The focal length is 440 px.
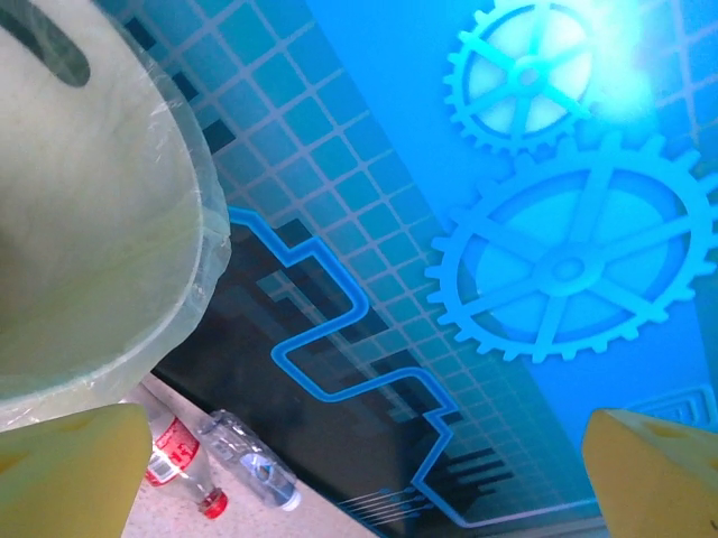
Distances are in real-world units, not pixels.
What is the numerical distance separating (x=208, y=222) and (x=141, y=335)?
94 mm

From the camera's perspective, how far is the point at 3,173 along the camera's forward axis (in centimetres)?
31.4

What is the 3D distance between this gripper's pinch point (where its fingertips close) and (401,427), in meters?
0.57

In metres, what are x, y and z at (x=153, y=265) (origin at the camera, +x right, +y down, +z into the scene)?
(-0.122, -0.002, 0.257)

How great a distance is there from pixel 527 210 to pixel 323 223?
0.621 feet

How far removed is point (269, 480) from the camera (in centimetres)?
59.0

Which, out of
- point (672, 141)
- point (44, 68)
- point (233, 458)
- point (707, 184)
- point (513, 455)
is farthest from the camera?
point (513, 455)

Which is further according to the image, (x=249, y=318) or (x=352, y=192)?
(x=249, y=318)

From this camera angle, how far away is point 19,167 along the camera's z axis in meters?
0.31

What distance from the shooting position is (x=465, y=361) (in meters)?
0.53

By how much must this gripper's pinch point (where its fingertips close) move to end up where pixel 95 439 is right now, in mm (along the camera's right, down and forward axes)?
(-48, -4, -17)

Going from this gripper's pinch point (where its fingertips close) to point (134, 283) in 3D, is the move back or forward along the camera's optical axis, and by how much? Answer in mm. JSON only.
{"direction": "forward", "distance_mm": 160}

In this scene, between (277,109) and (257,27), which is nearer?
(257,27)

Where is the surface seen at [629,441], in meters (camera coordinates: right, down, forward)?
(0.049, 0.031, 0.078)

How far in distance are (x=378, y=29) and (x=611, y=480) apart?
31.2 centimetres

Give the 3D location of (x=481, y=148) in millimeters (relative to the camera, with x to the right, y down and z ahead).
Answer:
(103, -100, 365)

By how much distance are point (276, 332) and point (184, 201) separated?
0.845ft

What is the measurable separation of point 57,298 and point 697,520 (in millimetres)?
347

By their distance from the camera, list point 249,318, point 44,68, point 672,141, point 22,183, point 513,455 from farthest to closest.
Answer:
point 513,455
point 249,318
point 672,141
point 22,183
point 44,68

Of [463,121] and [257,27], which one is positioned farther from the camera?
[463,121]

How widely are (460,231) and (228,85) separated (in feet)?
0.78

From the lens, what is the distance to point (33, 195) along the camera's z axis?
1.042 feet

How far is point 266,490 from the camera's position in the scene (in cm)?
59.3

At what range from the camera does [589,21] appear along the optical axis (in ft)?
1.00

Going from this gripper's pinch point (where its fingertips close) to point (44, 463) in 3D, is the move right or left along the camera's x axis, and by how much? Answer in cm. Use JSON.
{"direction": "left", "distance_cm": 5.0}

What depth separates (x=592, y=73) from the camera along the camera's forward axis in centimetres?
32.6

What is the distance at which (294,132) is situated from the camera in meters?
0.36
